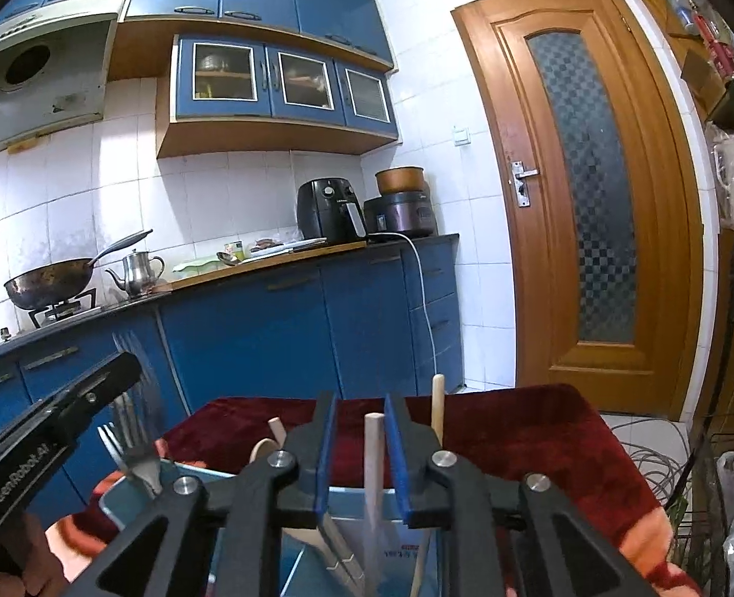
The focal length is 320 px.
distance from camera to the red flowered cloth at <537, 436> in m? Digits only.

0.271

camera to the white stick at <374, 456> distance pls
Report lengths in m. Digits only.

0.114

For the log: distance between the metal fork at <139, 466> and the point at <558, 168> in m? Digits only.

1.337

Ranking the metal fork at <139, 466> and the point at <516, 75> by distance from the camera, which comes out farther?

point at <516, 75>

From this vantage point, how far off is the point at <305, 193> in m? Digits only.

1.194

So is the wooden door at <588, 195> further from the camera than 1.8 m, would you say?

No

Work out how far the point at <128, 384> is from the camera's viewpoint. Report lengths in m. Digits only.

0.128

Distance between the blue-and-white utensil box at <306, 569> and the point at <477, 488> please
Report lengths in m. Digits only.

0.106

